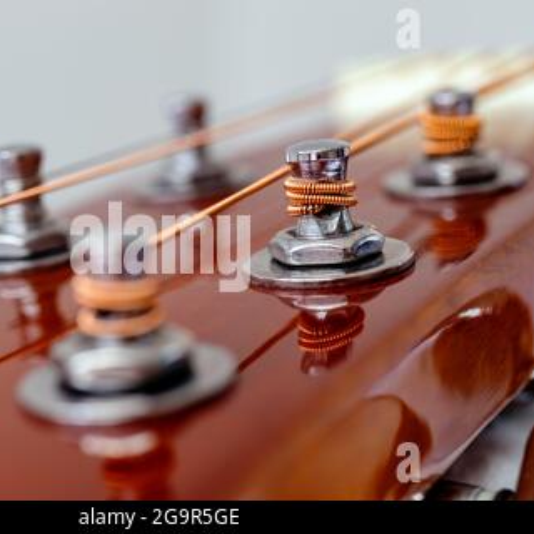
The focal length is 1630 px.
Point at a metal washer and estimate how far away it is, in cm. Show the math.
Pixel: (125, 404)
Edges: (24, 406), (234, 377)
Size in pixels = √((234 - 24)² + (406 - 377)²) = 212 px
Real size ≈ 1.5 cm
Depth = focal length × real size / size in pixels = 1630 × 1.5 / 212 = 11.5 cm
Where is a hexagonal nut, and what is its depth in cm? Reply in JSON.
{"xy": [326, 247], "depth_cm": 14.0}
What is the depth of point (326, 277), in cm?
13.9
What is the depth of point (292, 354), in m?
0.127
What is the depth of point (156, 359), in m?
0.117
